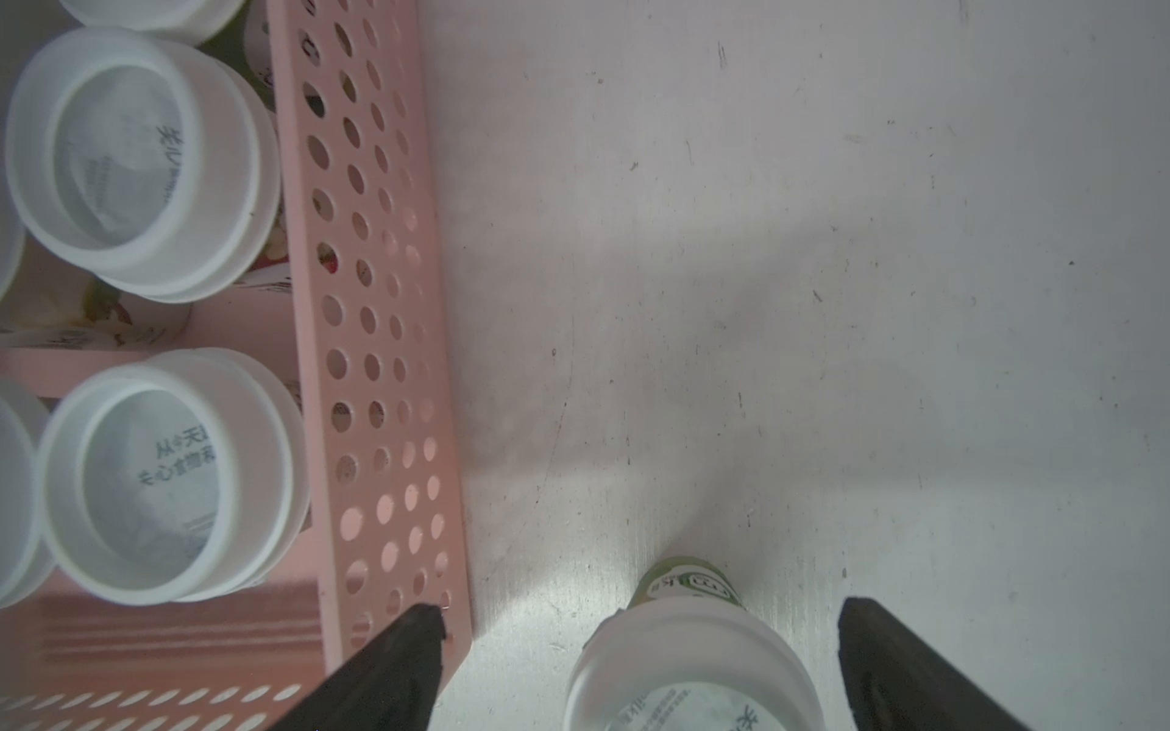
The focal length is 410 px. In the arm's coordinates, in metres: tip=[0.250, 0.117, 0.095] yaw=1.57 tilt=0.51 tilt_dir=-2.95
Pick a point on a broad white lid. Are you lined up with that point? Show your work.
Broad white lid: at (184, 21)
Going straight down, the gripper lands at: (644, 514)
Offset right in the picture ~ -0.138 m
Offset up in the picture ~ 0.153 m
Picture right, in the arm's axes = (cos(yaw), sin(yaw)) = (cos(1.57), sin(1.57)) = (0.001, 1.000)
Picture up, in the arm's axes = (-sin(yaw), cos(yaw)) = (-1.000, 0.001)
Move = offset right * picture right + offset up * picture up = -0.138 * (0.001, 1.000) + 0.153 * (-1.000, 0.001) = (-0.153, -0.138) m
Target = tip + move = (0.250, 0.117) + (-0.153, -0.138) = (0.097, -0.021) m
Length of the move = sqrt((-0.153)**2 + (-0.138)**2) = 0.206 m
Lined up (within 0.02 m)? 0.206 >= 0.02, so no
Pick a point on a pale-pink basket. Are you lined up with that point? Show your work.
Pale-pink basket: at (209, 666)
Going straight down, the gripper lands at: (644, 514)
Offset right in the picture ~ -0.204 m
Offset up in the picture ~ -0.072 m
Picture right, in the arm's axes = (cos(yaw), sin(yaw)) = (cos(1.57), sin(1.57)) = (0.001, 1.000)
Picture up, in the arm's axes = (-sin(yaw), cos(yaw)) = (-1.000, 0.001)
Move = offset right * picture right + offset up * picture up = -0.204 * (0.001, 1.000) + (-0.072) * (-1.000, 0.001) = (0.072, -0.204) m
Target = tip + move = (0.250, 0.117) + (0.072, -0.204) = (0.322, -0.087) m
Length of the move = sqrt(0.072**2 + (-0.204)**2) = 0.216 m
Lined up (within 0.02 m)? 0.216 >= 0.02, so no
